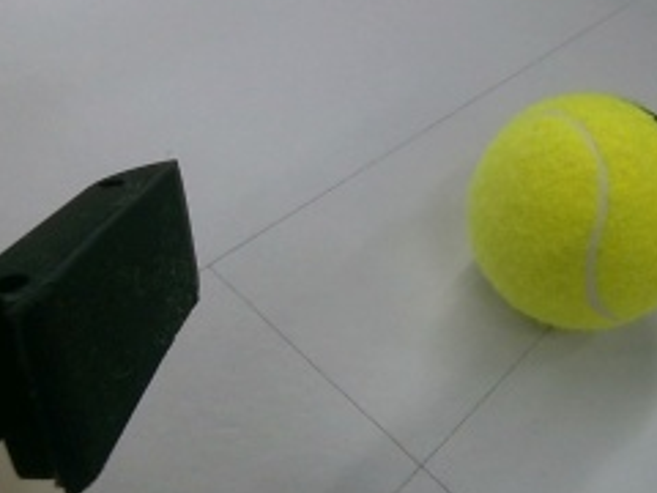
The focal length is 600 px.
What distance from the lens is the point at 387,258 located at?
0.192 metres

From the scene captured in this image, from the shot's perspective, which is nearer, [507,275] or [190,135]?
[507,275]

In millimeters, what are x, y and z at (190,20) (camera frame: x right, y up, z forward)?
(-66, 110, 300)

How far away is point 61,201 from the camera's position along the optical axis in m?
0.214

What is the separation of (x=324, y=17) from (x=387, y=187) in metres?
0.131

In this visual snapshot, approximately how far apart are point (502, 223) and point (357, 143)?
98 millimetres

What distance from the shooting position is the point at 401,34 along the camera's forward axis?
0.292 meters

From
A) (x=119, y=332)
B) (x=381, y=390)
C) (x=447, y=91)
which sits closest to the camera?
(x=119, y=332)

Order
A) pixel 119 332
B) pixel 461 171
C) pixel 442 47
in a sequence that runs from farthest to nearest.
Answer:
pixel 442 47 > pixel 461 171 > pixel 119 332

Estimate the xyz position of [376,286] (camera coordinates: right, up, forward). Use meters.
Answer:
(0.015, -0.012, 0.185)

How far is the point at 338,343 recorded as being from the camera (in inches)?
6.73

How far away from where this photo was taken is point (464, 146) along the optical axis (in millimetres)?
232

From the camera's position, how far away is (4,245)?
0.200 meters

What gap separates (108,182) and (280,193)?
0.124 metres

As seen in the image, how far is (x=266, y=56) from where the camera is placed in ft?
0.910

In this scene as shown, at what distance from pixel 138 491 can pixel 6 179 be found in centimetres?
12.8

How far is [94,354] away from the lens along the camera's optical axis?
0.246 ft

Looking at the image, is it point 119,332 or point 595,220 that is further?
point 595,220

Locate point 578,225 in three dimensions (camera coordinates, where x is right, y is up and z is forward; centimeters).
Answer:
(6.0, 0.5, 13.4)

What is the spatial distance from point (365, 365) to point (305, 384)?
17 mm

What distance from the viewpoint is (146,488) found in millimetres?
146

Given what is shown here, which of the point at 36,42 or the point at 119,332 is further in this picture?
the point at 36,42

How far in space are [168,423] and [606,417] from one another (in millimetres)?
114
